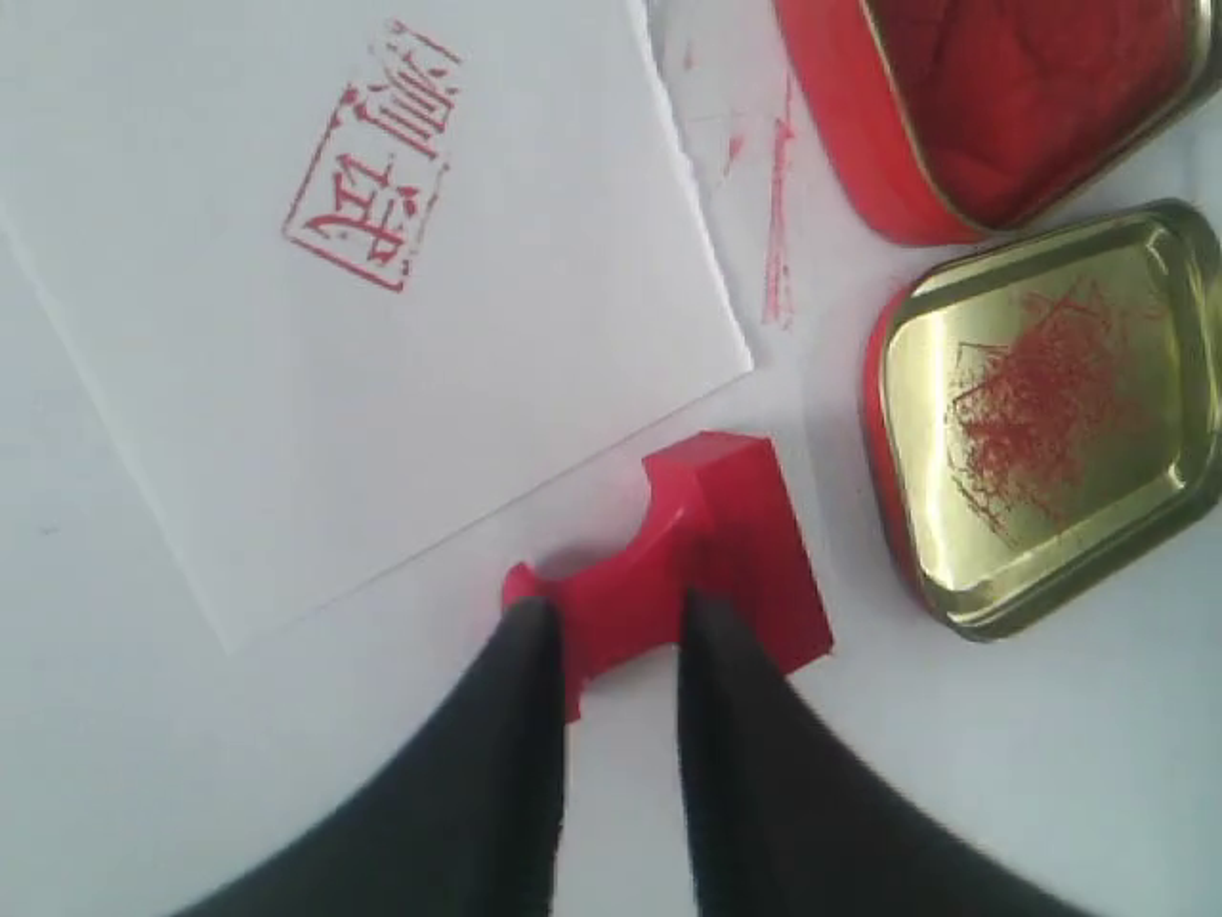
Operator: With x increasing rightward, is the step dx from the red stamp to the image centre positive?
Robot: Yes.
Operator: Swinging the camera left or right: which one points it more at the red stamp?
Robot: Left.
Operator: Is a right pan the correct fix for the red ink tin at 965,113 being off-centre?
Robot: Yes.
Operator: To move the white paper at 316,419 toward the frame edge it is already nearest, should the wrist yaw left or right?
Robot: Right.
